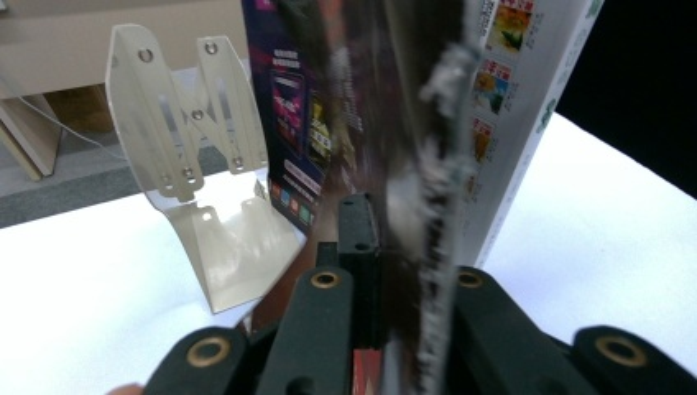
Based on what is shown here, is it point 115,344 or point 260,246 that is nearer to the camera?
point 115,344

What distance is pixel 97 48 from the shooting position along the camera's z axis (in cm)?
121.2

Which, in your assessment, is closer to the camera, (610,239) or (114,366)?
(114,366)

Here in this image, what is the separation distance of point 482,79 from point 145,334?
29.3cm

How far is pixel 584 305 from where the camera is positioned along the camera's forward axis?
288mm

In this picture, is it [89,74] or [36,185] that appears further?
[36,185]

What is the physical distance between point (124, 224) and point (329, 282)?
1.124 ft

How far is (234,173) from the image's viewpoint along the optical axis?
0.371 metres

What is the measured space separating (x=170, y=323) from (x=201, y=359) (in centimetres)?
25.3

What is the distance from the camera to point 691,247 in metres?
0.335

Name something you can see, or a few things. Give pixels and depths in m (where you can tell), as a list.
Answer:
- magazine (411,190)
- purple-covered book (300,106): 0.271 m
- pale metal bookend (193,165): 0.340 m

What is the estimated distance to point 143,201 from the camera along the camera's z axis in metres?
0.367

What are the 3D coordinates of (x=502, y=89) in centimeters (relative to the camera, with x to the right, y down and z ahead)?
(8.8, -6.2, 20.3)

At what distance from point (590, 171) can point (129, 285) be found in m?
0.494

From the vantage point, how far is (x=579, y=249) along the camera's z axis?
331 mm

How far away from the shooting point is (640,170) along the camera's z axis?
1.385ft

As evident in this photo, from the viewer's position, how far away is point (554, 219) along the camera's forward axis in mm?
358

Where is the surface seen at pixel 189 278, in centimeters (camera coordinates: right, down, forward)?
(-13.4, 6.8, 30.0)
